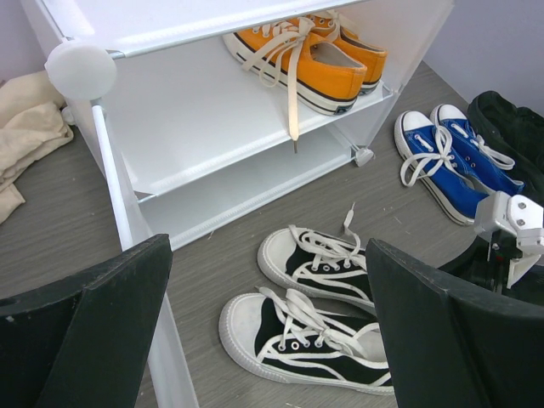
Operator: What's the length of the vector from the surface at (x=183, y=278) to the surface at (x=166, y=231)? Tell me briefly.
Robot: roughly 7.1 cm
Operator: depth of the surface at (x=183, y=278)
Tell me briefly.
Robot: About 45.6 cm.
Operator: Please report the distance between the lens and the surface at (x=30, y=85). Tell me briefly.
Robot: That's 49.4 cm.
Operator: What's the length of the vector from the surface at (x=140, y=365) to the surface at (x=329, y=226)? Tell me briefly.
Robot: Close to 44.4 cm.
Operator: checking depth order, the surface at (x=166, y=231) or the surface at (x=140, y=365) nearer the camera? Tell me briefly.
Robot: The surface at (x=140, y=365) is closest.
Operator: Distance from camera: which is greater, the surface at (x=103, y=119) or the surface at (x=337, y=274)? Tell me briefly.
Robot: I think the surface at (x=337, y=274).
